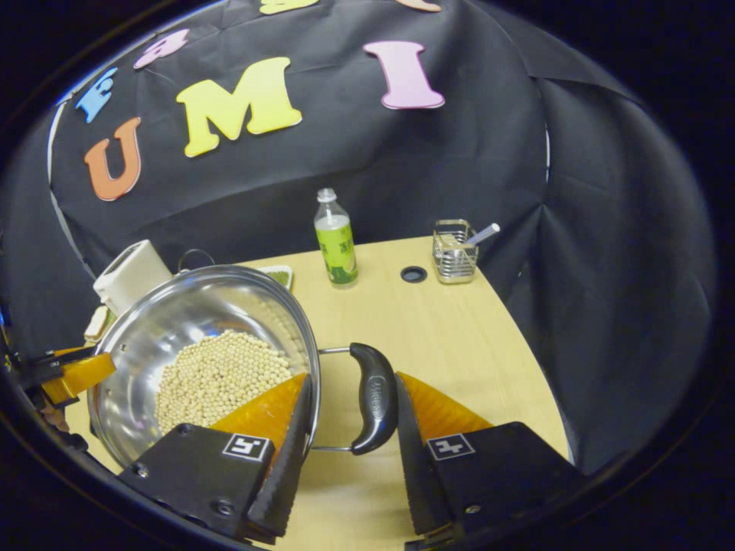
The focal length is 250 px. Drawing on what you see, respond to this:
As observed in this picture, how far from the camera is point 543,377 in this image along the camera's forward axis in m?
0.27

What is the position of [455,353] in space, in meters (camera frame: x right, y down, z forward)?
(0.134, 0.132, 0.338)

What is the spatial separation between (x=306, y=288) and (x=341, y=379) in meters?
0.24

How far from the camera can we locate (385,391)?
0.376 ft

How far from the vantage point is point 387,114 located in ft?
1.68

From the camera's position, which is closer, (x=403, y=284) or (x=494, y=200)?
(x=403, y=284)

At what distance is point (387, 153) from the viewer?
585 mm

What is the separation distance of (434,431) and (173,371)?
0.27 m

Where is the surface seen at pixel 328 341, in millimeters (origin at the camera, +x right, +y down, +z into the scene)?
(-62, 122, 383)

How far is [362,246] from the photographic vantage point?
2.030ft

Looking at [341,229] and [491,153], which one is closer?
[341,229]

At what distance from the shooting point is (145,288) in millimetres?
451

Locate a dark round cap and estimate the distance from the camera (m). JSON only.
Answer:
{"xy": [413, 273], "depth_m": 0.506}

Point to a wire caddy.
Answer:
(455,252)

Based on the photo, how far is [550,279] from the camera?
68.7 cm

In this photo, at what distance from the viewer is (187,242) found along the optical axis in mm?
646

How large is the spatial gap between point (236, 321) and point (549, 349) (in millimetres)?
973

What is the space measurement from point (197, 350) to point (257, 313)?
9.2 centimetres

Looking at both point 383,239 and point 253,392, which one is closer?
point 253,392
